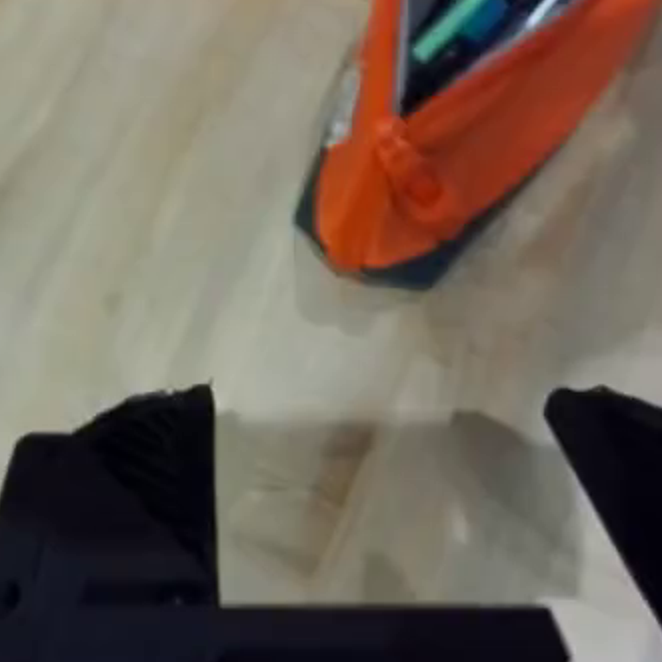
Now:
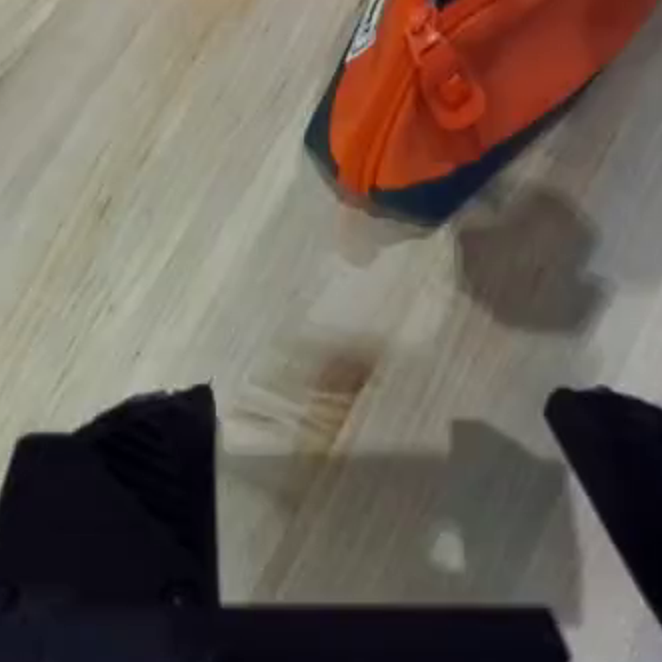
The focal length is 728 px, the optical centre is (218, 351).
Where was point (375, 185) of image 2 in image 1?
[362, 263]
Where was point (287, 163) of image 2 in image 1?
[280, 243]
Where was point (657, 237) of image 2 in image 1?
[639, 282]
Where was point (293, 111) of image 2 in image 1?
[282, 190]
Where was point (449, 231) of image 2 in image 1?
[438, 292]
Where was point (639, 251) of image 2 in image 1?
[623, 297]
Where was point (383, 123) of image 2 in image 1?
[362, 213]
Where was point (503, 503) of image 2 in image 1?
[513, 554]
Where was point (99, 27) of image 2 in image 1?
[92, 127]
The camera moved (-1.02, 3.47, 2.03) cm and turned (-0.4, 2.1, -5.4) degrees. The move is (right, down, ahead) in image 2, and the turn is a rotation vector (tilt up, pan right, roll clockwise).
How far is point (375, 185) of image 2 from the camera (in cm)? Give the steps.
In image 1: (362, 263)
Lens distortion: small
Corrected for the turn = (362, 263) rotated by (0.4, -2.1, 5.4) degrees = (342, 271)
Parallax in y = 271 - 185 = 86 px
Pixels from centre = 271 - 351 = -80 px
Depth = (focal length * move down - pixels from centre * move ahead) / parallax = (728 * 3.47 - (-80) * 2.03) / 86 = (2526.16 - (-162.4)) / 86 = 2688.56 / 86 = 31.3 cm
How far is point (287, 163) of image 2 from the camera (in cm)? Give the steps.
In image 1: (280, 243)
Lens distortion: small
Corrected for the turn = (280, 243) rotated by (0.4, -2.1, 5.4) degrees = (263, 243)
Parallax in y = 243 - 163 = 80 px
Pixels from centre = 243 - 351 = -108 px
Depth = (focal length * move down - pixels from centre * move ahead) / parallax = (728 * 3.47 - (-108) * 2.03) / 80 = (2526.16 - (-219.24)) / 80 = 2745.4 / 80 = 34.3 cm
